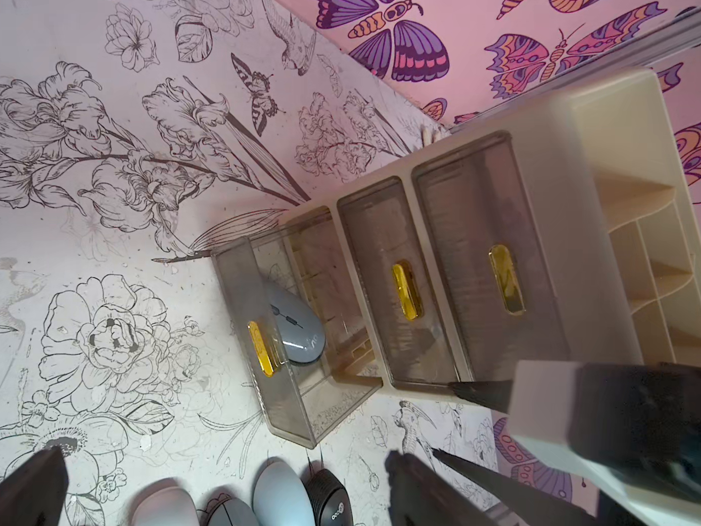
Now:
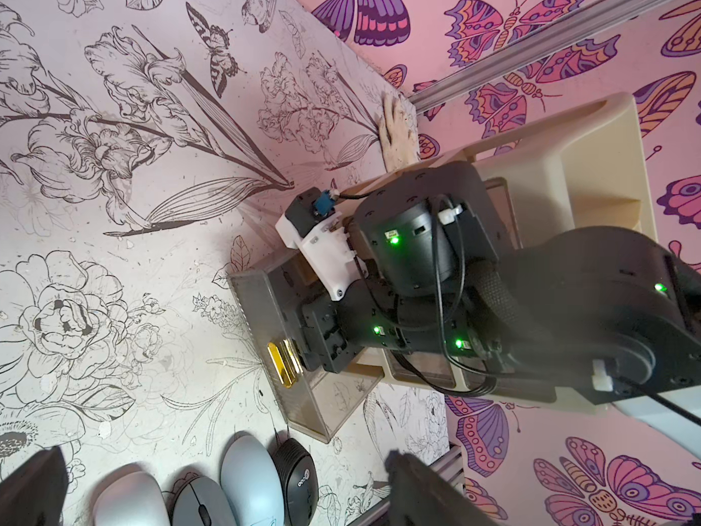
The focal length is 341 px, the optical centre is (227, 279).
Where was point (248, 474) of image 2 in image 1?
[281, 501]
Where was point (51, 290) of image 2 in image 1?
[105, 309]
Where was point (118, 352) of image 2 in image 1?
[160, 370]
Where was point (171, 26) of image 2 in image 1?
[217, 74]
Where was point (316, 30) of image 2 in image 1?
[353, 70]
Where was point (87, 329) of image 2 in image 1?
[134, 347]
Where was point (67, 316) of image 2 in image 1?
[117, 333]
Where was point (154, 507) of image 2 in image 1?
[188, 524]
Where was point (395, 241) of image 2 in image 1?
moved
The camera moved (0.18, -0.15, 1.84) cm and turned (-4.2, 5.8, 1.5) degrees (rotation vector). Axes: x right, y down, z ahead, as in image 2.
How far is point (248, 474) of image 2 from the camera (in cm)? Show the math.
In image 1: (281, 501)
Lens distortion: small, but non-square pixels can throw off triangulation
Estimated depth: about 33.0 cm
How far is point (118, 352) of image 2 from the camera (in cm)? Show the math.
In image 1: (160, 370)
Lens distortion: small
With the camera's turn undone = (160, 370) rotated by (4.2, -5.8, -1.5) degrees = (127, 348)
Shift in x = 127 - 118 = 9 px, too small to triangulate
Estimated depth: about 28.4 cm
